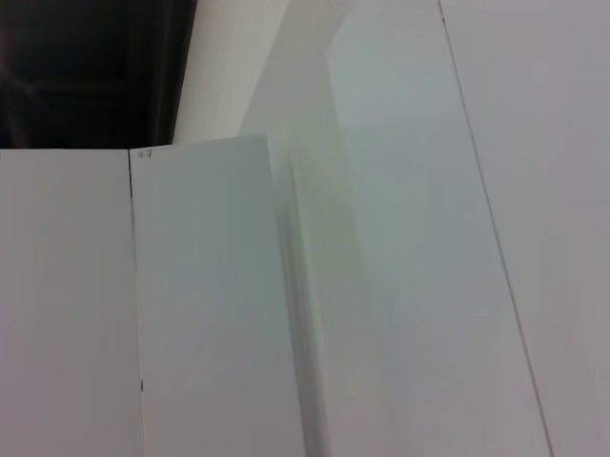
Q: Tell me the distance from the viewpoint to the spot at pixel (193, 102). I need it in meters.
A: Roughly 3.018 meters
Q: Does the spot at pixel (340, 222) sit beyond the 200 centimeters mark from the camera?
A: No
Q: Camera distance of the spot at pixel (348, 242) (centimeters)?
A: Roughly 109.1 centimeters
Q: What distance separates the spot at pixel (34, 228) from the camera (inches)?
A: Roughly 57.3 inches
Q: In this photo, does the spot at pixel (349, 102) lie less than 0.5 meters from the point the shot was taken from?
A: No
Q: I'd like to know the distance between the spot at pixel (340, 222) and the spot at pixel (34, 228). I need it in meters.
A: Roughly 0.817 meters
